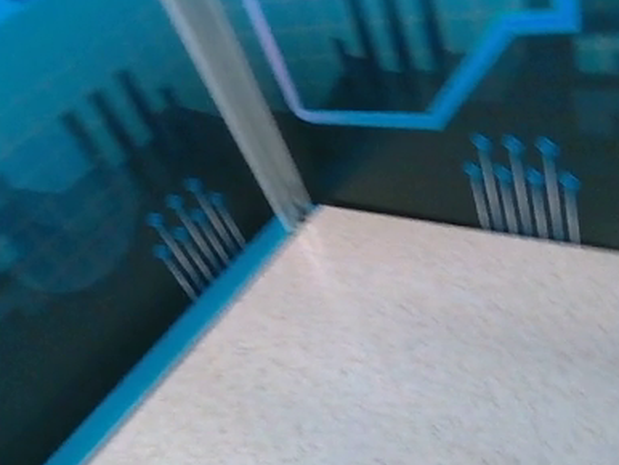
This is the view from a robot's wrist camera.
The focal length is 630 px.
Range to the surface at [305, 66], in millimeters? It's roughly 783 mm from the lens.
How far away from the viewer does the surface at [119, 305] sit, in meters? About 0.802 m from the camera.
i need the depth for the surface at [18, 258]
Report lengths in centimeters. It's roughly 70.3 cm from the lens.
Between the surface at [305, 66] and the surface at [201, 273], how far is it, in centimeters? About 31.6 cm.
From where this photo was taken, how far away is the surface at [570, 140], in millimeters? Somewhere near 616 mm.
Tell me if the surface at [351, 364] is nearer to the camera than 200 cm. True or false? true
